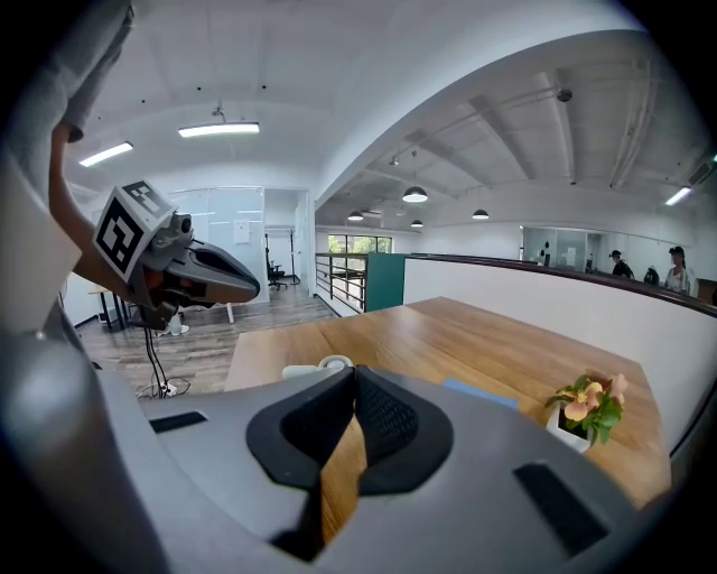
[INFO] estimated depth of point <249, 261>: 3.05 meters
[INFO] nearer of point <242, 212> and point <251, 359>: point <251, 359>
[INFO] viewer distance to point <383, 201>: 5.78 meters
